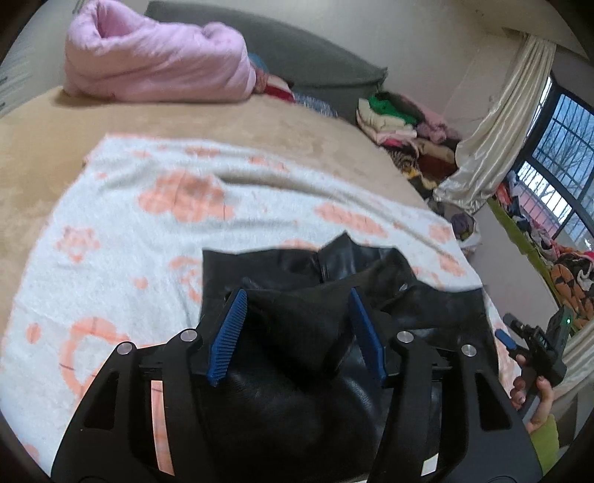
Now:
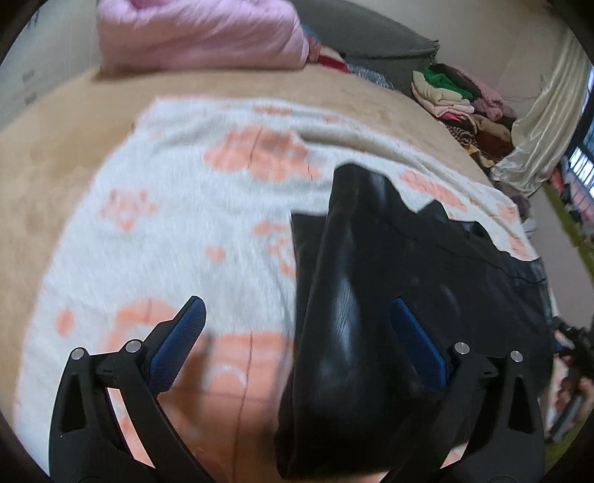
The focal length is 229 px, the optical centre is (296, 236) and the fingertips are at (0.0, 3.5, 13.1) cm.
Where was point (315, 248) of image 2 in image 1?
[222, 278]
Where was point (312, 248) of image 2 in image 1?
[218, 278]
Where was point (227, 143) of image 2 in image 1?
[157, 187]
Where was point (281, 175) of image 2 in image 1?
[199, 216]
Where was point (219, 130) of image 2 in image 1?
[152, 175]
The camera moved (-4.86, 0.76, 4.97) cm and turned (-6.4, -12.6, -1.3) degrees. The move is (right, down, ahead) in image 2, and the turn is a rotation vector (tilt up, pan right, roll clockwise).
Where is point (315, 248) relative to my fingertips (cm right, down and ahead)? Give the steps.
Same point in image 1: (222, 278)
Lens distortion: too large to triangulate
Depth ≈ 18.9 cm
Right of the camera = (x − centre x) × depth ÷ focal length = (315 − 296) × 18.9 ÷ 229 = 1.6 cm
Down from the camera = (y − centre y) × depth ÷ focal length = (248 − 236) × 18.9 ÷ 229 = 1.0 cm
From the fingertips = (right, down, depth) − fingertips = (1.6, 1.0, 18.9) − (0.0, 3.5, 13.1) = (1.6, -2.5, 5.8) cm
Is that point where the fingertips would close? no
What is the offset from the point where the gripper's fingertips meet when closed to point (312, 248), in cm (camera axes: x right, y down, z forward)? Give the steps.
Same point in image 1: (218, 278)
Lens distortion: too large to triangulate
Depth ≈ 18.9 cm
Right of the camera = (x − centre x) × depth ÷ focal length = (312 − 296) × 18.9 ÷ 229 = 1.3 cm
Down from the camera = (y − centre y) × depth ÷ focal length = (248 − 236) × 18.9 ÷ 229 = 1.0 cm
From the fingertips = (right, down, depth) − fingertips = (1.3, 1.0, 18.9) − (0.0, 3.5, 13.1) = (1.3, -2.5, 5.8) cm
Is that point where the fingertips would close? no
